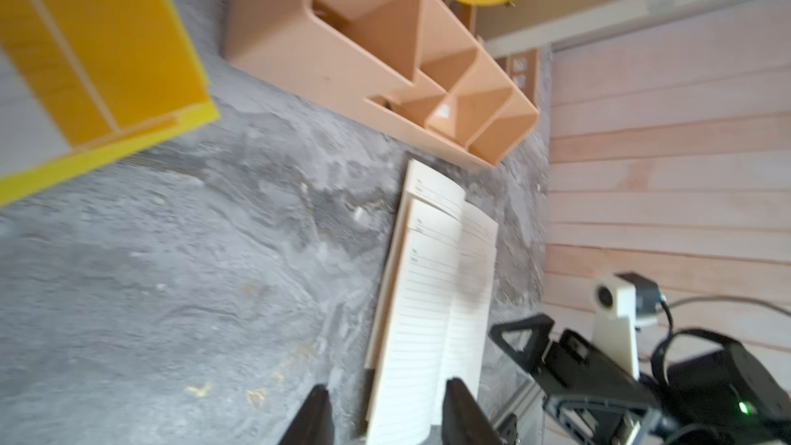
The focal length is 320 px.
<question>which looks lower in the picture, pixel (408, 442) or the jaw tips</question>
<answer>pixel (408, 442)</answer>
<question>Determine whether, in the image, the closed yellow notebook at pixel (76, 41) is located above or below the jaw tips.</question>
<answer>above</answer>
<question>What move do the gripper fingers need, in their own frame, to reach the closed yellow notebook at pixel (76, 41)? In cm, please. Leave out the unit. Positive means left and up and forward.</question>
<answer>[+12.5, +8.7, +8.1]</answer>
